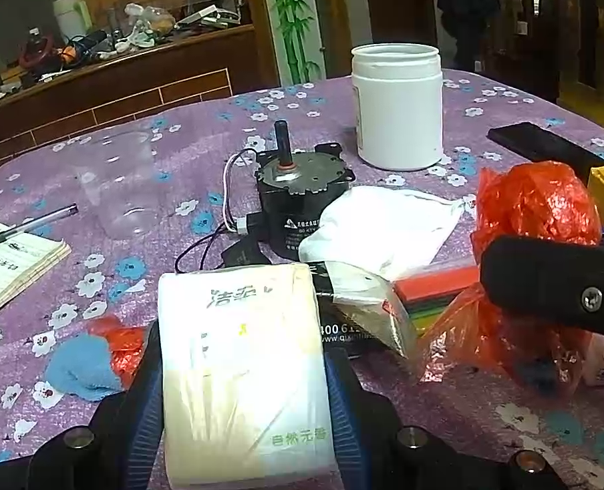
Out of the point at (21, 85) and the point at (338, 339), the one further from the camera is the point at (21, 85).
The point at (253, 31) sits 109.9 cm from the camera.
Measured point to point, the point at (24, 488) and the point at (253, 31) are 124.6 cm apart.
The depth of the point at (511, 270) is 9.0 cm.
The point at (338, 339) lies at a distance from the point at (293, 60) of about 132.5 cm.
